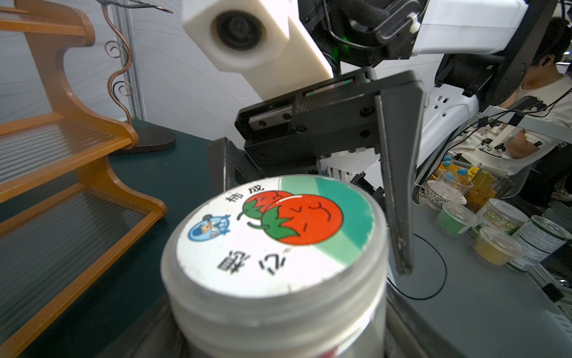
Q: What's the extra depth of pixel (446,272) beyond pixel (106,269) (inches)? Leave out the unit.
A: 4.7
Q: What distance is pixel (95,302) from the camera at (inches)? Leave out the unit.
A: 10.7
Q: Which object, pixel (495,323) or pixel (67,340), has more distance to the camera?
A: pixel (495,323)
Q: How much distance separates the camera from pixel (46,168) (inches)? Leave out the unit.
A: 9.2
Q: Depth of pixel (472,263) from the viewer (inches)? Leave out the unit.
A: 18.6
